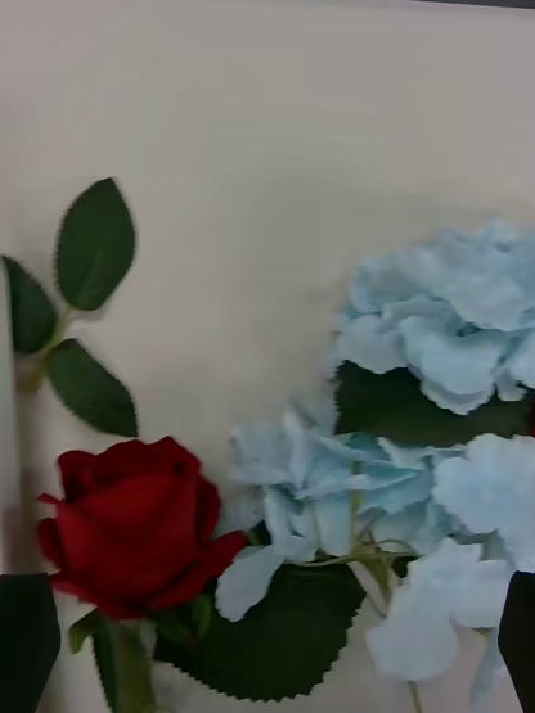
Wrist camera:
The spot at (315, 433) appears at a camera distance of 0.23 m.
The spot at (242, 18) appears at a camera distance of 0.30 m.
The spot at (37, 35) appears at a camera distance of 0.28 m.
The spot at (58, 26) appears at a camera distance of 0.28 m.
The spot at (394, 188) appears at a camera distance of 0.31 m.
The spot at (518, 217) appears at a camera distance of 0.32 m.
